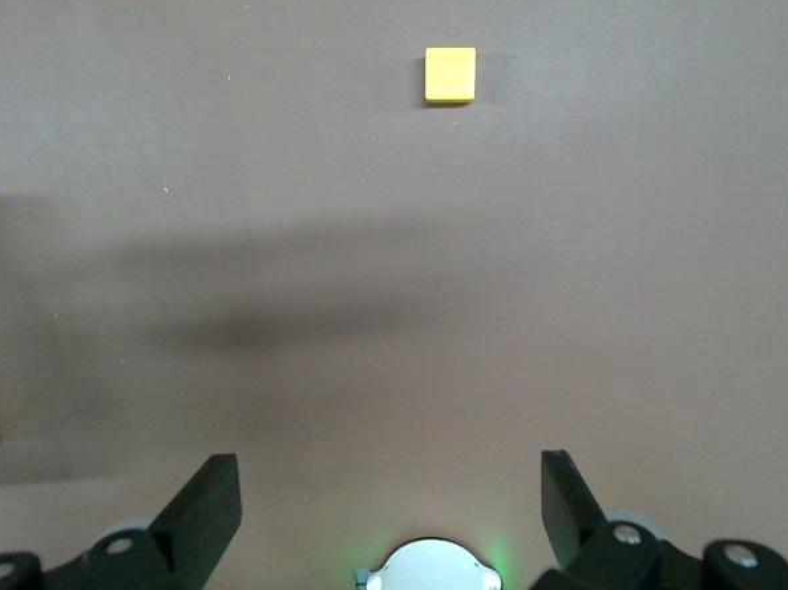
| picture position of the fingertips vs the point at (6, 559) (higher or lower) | higher |
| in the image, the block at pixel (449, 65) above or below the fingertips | above |
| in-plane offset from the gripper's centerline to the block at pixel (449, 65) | 4.0 centimeters right, 22.7 centimeters up |
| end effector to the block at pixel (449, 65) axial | 38.4 centimeters |
